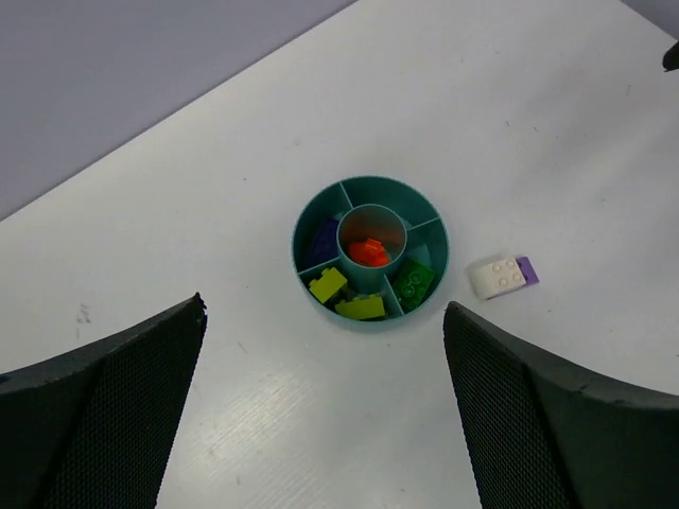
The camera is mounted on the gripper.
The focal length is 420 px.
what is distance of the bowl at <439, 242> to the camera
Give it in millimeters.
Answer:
412 mm
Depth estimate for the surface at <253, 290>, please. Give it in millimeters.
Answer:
476 mm
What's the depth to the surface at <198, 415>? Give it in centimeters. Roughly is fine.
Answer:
43 cm
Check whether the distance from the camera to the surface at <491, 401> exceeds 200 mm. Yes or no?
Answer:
no
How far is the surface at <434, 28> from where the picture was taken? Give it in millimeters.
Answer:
596 mm
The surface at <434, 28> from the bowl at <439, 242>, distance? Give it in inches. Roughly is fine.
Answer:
15 in
